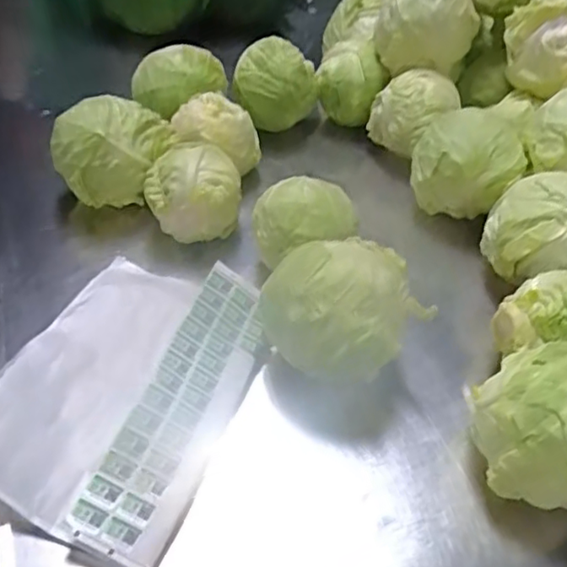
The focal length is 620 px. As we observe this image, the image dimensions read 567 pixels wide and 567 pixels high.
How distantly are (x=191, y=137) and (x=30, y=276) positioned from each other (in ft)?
0.754

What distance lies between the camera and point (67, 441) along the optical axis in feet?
1.728

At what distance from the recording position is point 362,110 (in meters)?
0.832

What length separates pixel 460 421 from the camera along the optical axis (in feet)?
1.825

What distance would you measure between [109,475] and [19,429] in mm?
101

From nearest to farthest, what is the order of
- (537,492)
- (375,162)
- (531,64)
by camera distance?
(537,492) → (531,64) → (375,162)

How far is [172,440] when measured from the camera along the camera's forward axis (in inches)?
19.59

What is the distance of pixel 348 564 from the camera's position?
18.74 inches

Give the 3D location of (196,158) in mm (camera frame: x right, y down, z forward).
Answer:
(-90, -129, 643)

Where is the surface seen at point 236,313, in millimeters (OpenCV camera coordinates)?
(-44, 28, 590)

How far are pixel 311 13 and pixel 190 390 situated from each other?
2.543 feet

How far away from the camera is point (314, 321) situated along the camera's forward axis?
0.504m

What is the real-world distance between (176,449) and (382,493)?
6.76 inches

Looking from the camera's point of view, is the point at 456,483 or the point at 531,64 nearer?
the point at 456,483

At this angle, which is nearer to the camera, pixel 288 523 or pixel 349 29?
pixel 288 523

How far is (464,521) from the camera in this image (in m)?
0.497

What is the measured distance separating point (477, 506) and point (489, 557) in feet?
0.135

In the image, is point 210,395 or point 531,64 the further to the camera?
point 531,64

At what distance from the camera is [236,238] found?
2.360 ft

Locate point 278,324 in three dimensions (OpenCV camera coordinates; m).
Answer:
(-0.004, 0.035, 0.533)

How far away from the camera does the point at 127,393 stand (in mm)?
561

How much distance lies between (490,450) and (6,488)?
36.7cm

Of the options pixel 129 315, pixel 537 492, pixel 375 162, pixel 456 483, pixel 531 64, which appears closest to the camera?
pixel 537 492
